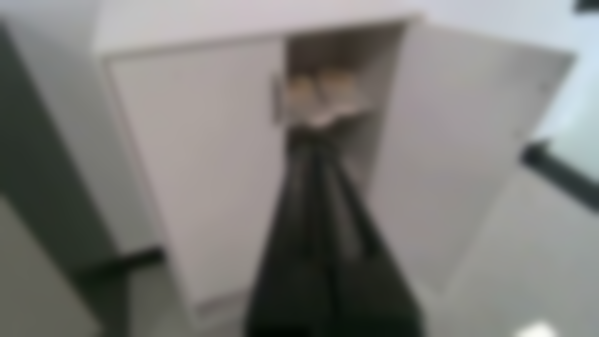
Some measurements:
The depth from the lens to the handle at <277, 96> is 51.2 centimeters.
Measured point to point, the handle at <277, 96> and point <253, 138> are 8.2 centimeters apart.
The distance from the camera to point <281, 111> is 53.3 centimeters.
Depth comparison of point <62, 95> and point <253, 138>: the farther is point <62, 95>.
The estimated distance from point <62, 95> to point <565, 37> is 147.9 centimeters.
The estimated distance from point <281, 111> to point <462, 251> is 47.3 centimeters.
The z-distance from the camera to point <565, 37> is 117.3 centimeters.
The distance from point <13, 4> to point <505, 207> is 147.7 centimeters.
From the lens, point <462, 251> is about 70.3 centimeters away.
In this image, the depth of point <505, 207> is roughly 126.9 centimeters.
